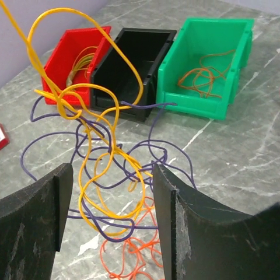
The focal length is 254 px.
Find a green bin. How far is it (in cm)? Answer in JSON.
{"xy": [208, 64], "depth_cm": 50.4}
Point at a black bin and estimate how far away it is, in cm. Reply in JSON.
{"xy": [135, 55], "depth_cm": 56.2}
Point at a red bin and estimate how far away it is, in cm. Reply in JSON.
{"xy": [74, 58], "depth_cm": 61.3}
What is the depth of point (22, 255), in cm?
7.5
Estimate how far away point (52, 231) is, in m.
0.107
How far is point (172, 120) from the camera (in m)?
0.461
